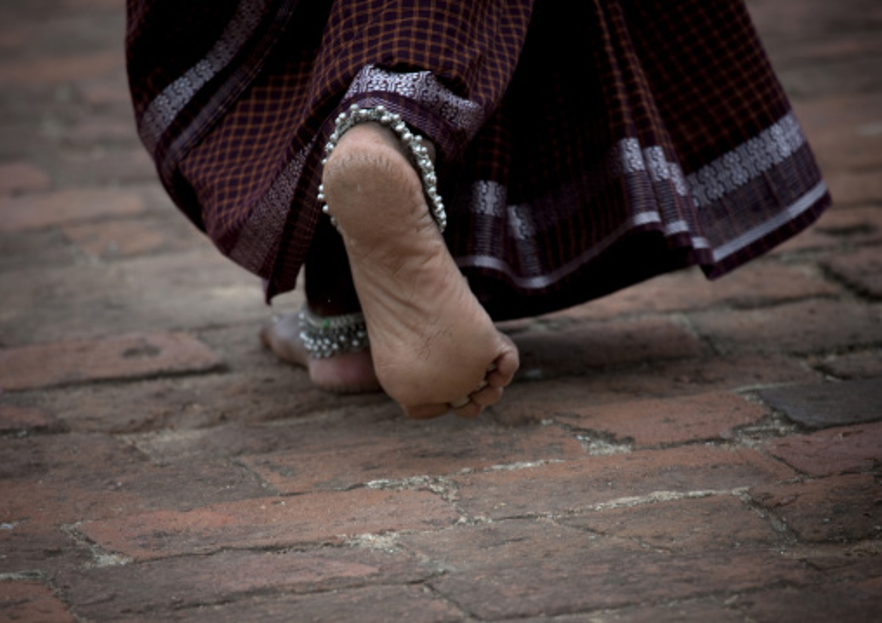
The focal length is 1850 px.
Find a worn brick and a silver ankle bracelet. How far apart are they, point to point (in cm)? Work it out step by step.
Worn brick: at (271, 521), depth ≈ 116.8 cm
Silver ankle bracelet: at (405, 139), depth ≈ 117.2 cm
Offset across the image ≈ 25.6 cm
Depth offset = 117.2 - 116.8 = 0.4 cm
Total distance = sqrt(offset across the image^2 + depth offset^2) = sqrt(25.6^2 + 0.4^2) = 25.6 cm
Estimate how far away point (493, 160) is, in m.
1.321
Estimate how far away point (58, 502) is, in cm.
121.7
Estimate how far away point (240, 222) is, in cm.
129.2
